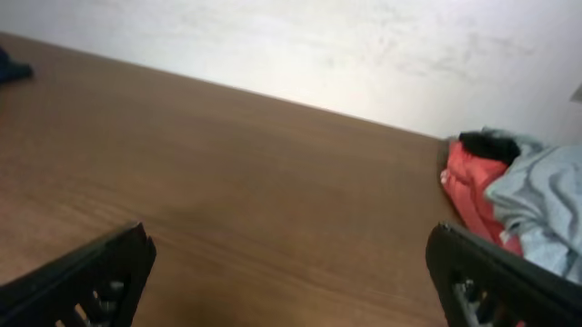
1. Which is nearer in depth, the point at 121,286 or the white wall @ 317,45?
point at 121,286
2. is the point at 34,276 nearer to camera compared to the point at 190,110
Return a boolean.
True
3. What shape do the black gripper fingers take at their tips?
They taper to blunt, angled tips.
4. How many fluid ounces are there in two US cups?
There are 16 US fluid ounces in two US cups.
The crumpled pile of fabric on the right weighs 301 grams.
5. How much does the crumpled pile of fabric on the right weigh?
301 grams
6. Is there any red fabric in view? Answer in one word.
Yes
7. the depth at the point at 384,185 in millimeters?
428
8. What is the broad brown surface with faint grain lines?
A wooden tabletop
